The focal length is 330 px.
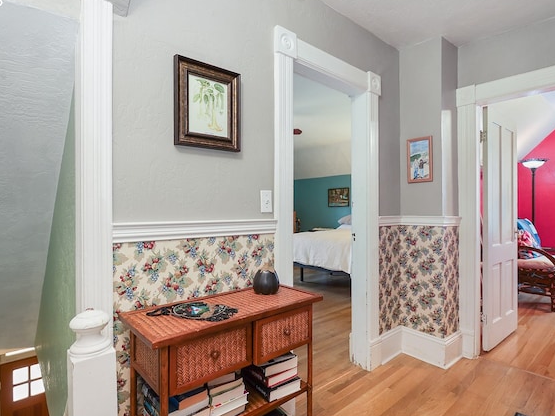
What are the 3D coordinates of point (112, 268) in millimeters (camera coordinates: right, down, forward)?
(-668, 245, 1338)

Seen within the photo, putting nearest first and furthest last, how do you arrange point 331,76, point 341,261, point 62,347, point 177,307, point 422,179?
point 177,307, point 62,347, point 331,76, point 422,179, point 341,261

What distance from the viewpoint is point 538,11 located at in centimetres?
219

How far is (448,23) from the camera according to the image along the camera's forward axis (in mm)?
2346

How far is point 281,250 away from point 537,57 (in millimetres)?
2291

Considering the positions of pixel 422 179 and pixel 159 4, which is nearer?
pixel 159 4

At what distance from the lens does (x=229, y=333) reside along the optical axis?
1.28 m

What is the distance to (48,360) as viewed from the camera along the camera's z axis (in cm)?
233

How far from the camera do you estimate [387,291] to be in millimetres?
2631

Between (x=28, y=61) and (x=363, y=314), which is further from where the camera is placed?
(x=363, y=314)

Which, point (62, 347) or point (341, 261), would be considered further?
point (341, 261)

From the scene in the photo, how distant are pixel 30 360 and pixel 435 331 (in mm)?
4556

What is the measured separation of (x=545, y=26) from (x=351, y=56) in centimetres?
136

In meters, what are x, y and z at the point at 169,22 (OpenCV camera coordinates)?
(-0.49, -0.84, 1.50)

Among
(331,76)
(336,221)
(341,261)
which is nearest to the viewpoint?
(331,76)

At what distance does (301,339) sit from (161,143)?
1.09 m

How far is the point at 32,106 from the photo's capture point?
57.2 inches

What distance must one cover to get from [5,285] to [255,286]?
1.93 meters

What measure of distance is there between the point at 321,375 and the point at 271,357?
117 cm

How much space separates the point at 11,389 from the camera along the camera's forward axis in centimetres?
386

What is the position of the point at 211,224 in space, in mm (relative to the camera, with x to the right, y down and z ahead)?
(-322, 81, 1609)

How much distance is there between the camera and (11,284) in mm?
2347

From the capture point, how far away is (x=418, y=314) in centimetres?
262
